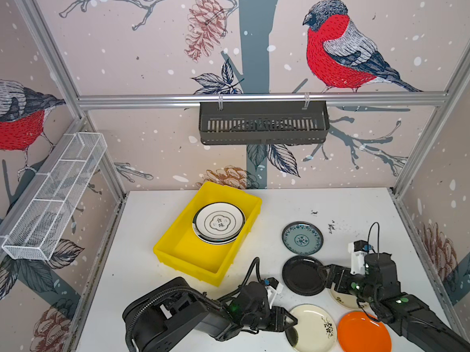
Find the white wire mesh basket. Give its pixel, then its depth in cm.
(76, 160), 91.1 cm
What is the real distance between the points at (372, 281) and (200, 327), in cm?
40.5
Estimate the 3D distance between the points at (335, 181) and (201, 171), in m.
0.581
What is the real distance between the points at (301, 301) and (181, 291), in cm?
49.0
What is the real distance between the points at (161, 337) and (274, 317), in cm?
39.1
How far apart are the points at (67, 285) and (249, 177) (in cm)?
77.5
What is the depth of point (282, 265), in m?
1.002
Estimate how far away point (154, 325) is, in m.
0.486
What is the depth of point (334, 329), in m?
0.854
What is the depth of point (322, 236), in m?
1.082
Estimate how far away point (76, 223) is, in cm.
98.1
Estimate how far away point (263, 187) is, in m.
1.287
